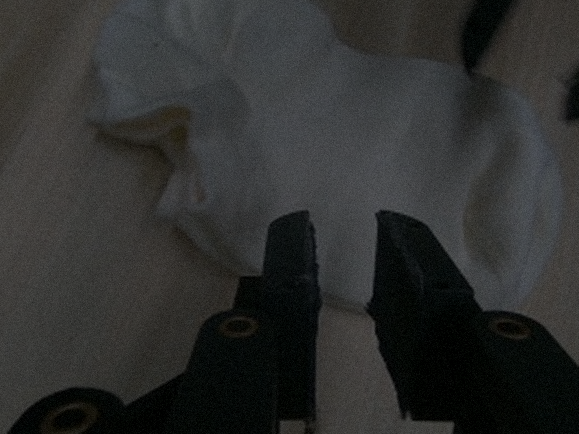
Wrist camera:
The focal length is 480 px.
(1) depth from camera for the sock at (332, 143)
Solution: The depth is 15.6 centimeters.
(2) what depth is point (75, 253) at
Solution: Looks like 13.9 centimeters.
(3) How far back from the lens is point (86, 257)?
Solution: It's 13.9 centimeters away.
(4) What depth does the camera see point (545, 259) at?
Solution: The depth is 15.0 centimeters.
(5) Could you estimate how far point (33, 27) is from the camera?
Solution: It's about 15.8 centimeters away.
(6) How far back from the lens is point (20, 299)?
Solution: It's roughly 13.3 centimeters from the lens.
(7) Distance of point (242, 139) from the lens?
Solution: Around 15.0 centimeters.
